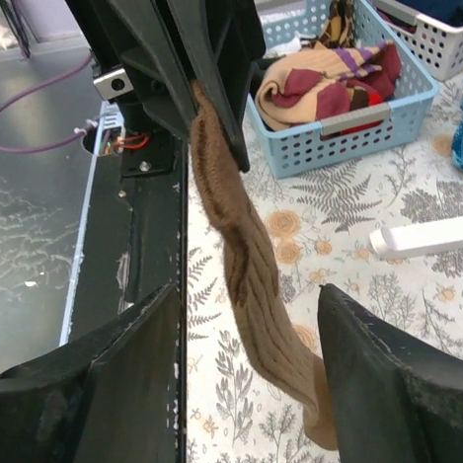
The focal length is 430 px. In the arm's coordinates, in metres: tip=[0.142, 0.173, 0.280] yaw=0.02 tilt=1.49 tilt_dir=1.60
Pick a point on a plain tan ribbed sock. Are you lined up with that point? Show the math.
Plain tan ribbed sock: at (283, 360)
Going straight down, the gripper lands at: (246, 294)
Error right in the image ≈ 0.012 m
Error up in the image ≈ -0.020 m
Image right, in the arm's axes = (cos(yaw), sin(yaw)) = (cos(0.02), sin(0.02)) = (1.000, 0.020)
Image up, in the arm's axes = (-sin(yaw), cos(yaw)) = (-0.020, 1.000)
Move = error right × image right + error up × image up = 0.012 × (1.000, 0.020) + (-0.020) × (-0.020, 1.000) = (0.012, -0.020) m
New position = tip + move = (0.142, 0.173) + (0.012, -0.020) = (0.154, 0.153) m
Length of the move = √(0.012² + (-0.020)²) = 0.023 m
Lined up (within 0.02 m)? 0.023 ≥ 0.02, so no
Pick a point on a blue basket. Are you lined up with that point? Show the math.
Blue basket: at (298, 148)
Going straight down, the gripper lands at: (246, 294)
Error right in the image ≈ 0.033 m
Error up in the image ≈ 0.307 m
Image right, in the arm's axes = (cos(yaw), sin(yaw)) = (cos(0.02), sin(0.02)) = (1.000, 0.020)
Image up, in the arm's axes = (-sin(yaw), cos(yaw)) = (-0.020, 1.000)
Move = error right × image right + error up × image up = 0.033 × (1.000, 0.020) + 0.307 × (-0.020, 1.000) = (0.027, 0.308) m
New position = tip + move = (0.142, 0.173) + (0.027, 0.308) = (0.169, 0.481) m
Length of the move = √(0.027² + 0.308²) = 0.309 m
Lined up (within 0.02 m)? 0.309 ≥ 0.02, so no
